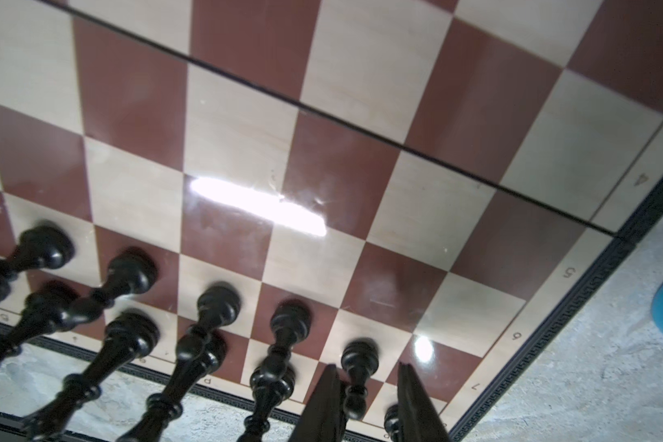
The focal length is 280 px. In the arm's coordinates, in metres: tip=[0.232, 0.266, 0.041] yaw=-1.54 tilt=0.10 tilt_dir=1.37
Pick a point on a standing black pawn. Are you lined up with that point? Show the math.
Standing black pawn: at (359, 357)
Going straight down, the gripper lands at: (368, 332)
Error right in the image ≈ -0.004 m
Error up in the image ≈ -0.008 m
Image right, in the arm's axes = (cos(yaw), sin(yaw)) = (cos(-1.54), sin(-1.54)) = (0.031, -1.000)
Image up, in the arm's axes = (-sin(yaw), cos(yaw)) = (1.000, 0.031)
Move = error right × image right + error up × image up = -0.004 × (0.031, -1.000) + (-0.008) × (1.000, 0.031) = (-0.008, 0.004) m
Goal = tip + move = (0.232, 0.266) + (-0.008, 0.004) = (0.224, 0.270) m
Distance to move = √((-0.008)² + 0.004²) = 0.009 m
Lined up (within 0.02 m)? 0.009 < 0.02, so yes
